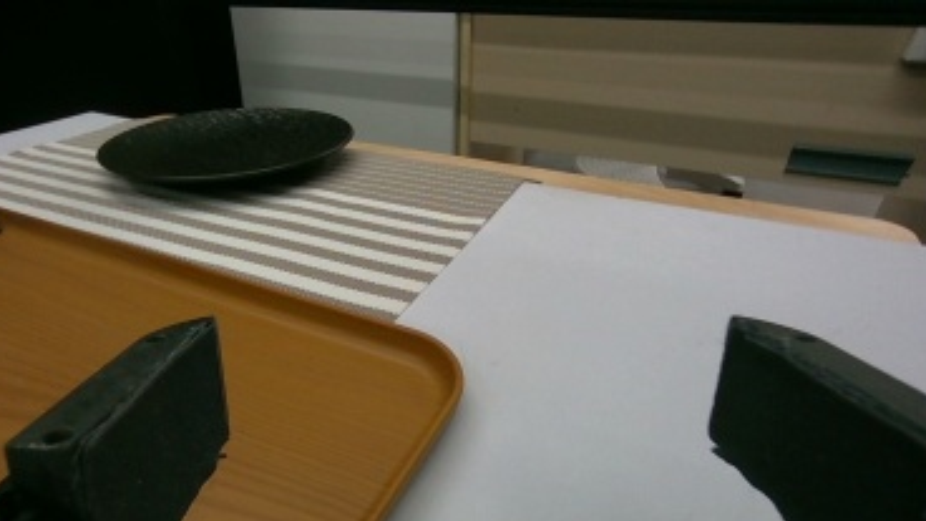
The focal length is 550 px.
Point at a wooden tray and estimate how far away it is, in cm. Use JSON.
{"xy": [6, 325], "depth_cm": 26.1}
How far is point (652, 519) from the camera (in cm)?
17.4
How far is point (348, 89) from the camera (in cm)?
158.9
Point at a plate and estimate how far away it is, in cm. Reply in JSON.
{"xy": [217, 144], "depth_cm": 49.2}
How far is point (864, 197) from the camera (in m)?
1.190
